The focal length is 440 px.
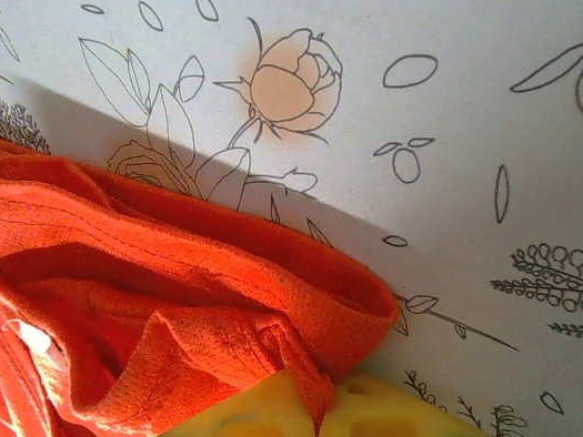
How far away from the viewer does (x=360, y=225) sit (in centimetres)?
7.6

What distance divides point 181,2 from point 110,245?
0.181 ft

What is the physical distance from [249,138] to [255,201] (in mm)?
13

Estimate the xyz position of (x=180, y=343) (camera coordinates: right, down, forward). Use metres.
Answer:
(-0.023, 0.026, 0.091)

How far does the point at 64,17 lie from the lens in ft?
0.34

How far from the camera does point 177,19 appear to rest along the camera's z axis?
8.3 centimetres

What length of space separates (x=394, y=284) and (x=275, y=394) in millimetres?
29

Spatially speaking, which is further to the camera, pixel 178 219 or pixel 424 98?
pixel 178 219

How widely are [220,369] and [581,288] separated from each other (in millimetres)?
67

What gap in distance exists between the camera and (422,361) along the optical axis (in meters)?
0.08

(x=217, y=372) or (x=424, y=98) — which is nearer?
(x=424, y=98)

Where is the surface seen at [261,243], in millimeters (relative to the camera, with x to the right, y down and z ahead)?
(-6, 5, 87)

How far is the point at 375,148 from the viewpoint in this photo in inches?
2.71

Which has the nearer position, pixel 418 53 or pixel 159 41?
pixel 418 53

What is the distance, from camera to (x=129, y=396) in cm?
9.6

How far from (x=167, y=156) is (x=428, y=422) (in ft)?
0.25

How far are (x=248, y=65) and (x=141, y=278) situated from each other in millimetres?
56

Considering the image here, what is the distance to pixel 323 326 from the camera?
76 mm

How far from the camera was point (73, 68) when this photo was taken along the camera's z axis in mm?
108

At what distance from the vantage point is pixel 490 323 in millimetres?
68

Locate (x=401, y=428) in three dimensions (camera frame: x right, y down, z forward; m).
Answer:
(0.018, 0.035, 0.069)
